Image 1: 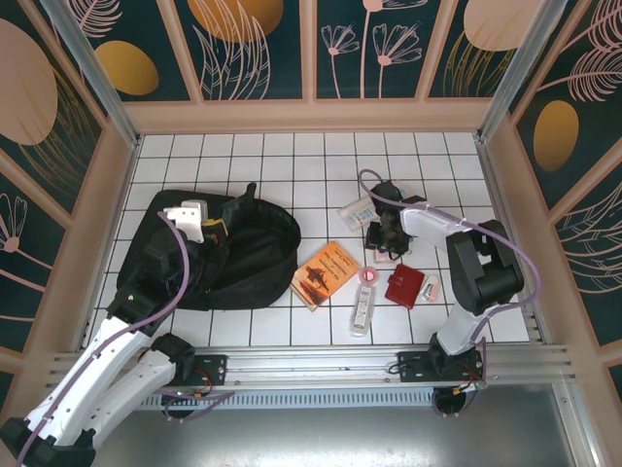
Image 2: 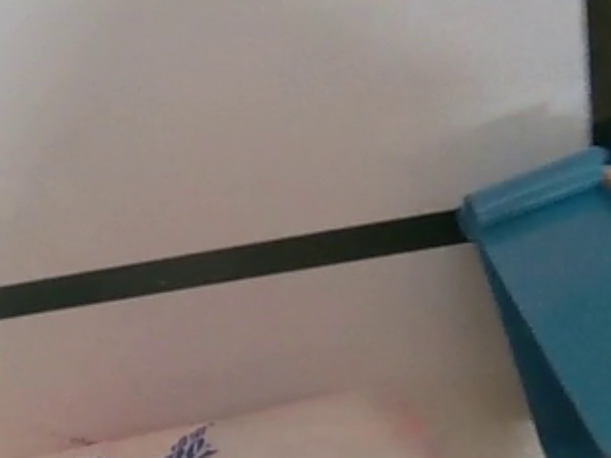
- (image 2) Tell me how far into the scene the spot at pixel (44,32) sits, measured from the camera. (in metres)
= 0.086
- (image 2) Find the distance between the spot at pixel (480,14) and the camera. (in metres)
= 0.090
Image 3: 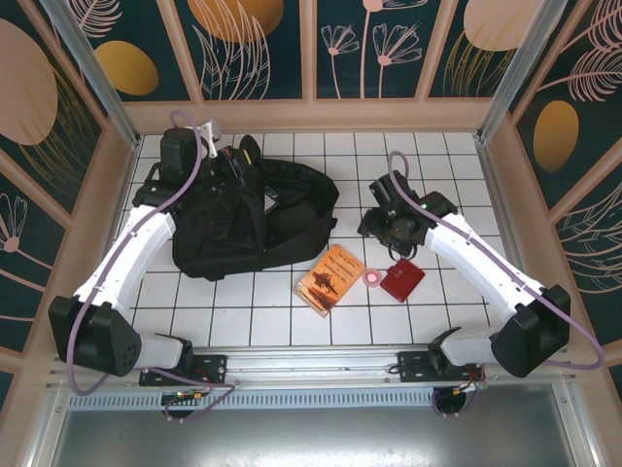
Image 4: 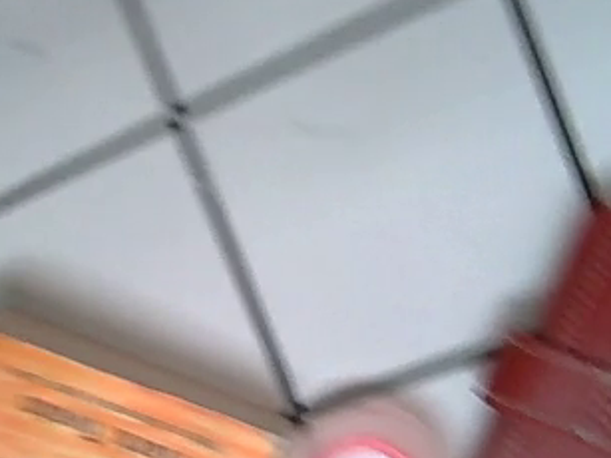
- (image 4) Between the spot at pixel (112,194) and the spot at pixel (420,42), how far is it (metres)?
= 0.102
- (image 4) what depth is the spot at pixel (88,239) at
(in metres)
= 0.251
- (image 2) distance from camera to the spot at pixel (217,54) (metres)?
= 0.088
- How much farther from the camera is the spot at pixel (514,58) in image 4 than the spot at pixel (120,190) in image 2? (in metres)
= 0.145
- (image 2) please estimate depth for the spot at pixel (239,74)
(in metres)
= 0.089
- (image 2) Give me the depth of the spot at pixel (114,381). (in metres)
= 0.093
